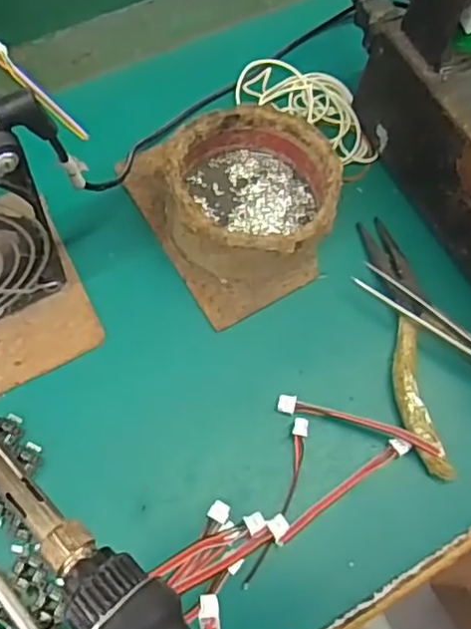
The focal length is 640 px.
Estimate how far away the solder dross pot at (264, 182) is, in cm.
32.3
